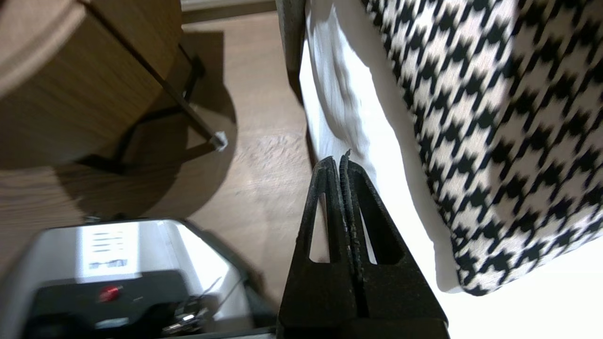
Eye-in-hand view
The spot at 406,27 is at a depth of 19 centimetres.
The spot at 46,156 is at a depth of 33 centimetres.
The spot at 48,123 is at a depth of 29 centimetres.
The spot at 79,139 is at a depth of 33 centimetres.
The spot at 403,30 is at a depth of 19 centimetres.
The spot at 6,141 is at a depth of 28 centimetres.
